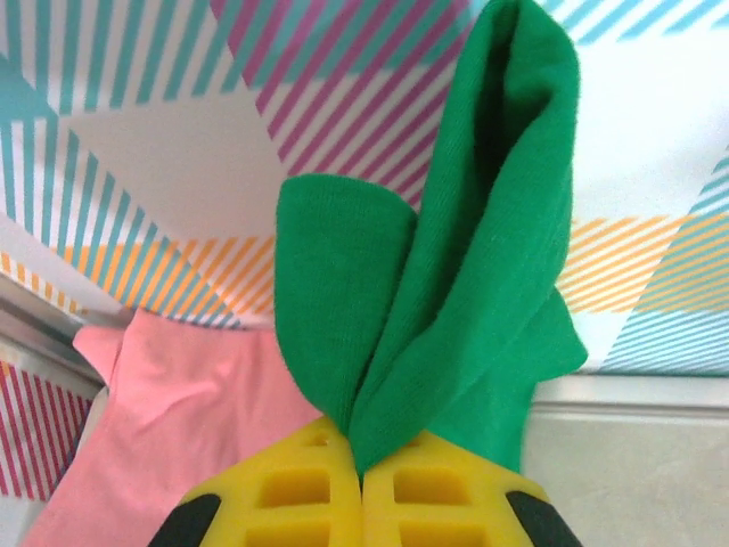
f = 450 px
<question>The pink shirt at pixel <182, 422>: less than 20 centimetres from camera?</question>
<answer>no</answer>
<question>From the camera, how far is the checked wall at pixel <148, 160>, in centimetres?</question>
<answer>20.3 centimetres</answer>
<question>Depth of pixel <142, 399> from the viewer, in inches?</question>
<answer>12.1 inches</answer>
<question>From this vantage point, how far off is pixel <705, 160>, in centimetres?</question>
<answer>17.1 centimetres</answer>
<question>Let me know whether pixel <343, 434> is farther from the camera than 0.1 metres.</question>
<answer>no</answer>
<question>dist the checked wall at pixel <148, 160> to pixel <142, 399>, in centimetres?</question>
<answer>18.2 centimetres</answer>
